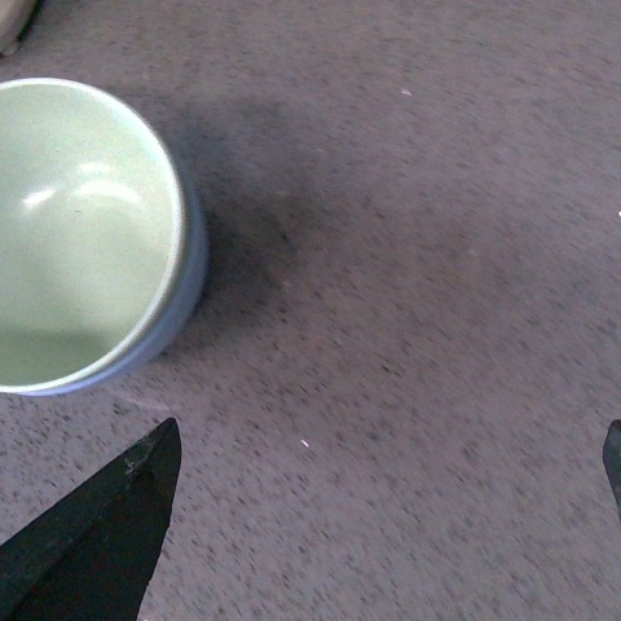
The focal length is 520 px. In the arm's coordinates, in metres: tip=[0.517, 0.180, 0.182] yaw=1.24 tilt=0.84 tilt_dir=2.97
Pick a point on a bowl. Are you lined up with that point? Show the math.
Bowl: at (67, 233)
Going straight down, the gripper lands at: (407, 460)
Error right in the image ≈ -0.180 m
Error up in the image ≈ 0.116 m
Image right, in the arm's axes = (cos(yaw), sin(yaw)) = (cos(1.24), sin(1.24)) = (0.325, 0.946)
Image up, in the arm's axes = (-sin(yaw), cos(yaw)) = (-0.946, 0.325)
Move = error right · image right + error up · image up = -0.180 · (0.325, 0.946) + 0.116 · (-0.946, 0.325) = (-0.168, -0.133) m
Target = tip + move = (0.517, 0.180) + (-0.168, -0.133) = (0.349, 0.047) m
Length of the move = √((-0.168)² + (-0.133)²) = 0.214 m
Lined up (within 0.02 m)? 0.214 ≥ 0.02, so no
